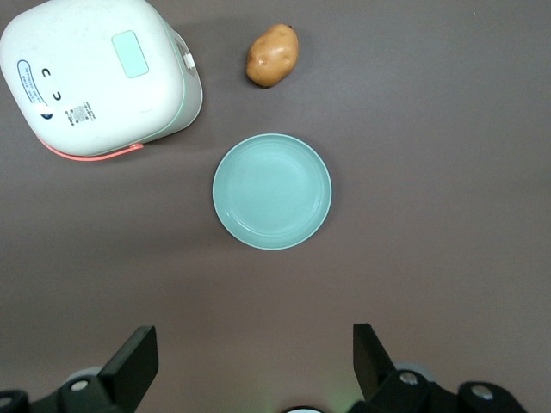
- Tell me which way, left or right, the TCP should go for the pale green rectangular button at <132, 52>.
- left
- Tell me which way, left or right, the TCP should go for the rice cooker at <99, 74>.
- left
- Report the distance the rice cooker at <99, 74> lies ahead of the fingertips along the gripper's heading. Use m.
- approximately 0.222 meters
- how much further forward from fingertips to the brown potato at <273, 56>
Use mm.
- approximately 349 millimeters
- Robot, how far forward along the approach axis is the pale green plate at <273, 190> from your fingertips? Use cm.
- approximately 42.0 centimeters
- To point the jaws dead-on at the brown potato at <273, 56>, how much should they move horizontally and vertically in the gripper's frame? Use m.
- 0.001 meters left, then 0.226 meters up
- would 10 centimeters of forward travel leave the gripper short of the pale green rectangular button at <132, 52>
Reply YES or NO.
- YES
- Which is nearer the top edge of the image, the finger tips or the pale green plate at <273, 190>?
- the pale green plate at <273, 190>
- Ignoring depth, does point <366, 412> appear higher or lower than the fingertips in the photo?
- lower
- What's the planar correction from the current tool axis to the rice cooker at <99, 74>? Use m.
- 0.186 meters left, then 0.170 meters up
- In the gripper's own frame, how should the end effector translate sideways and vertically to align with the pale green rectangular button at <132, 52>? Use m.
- 0.148 meters left, then 0.191 meters up
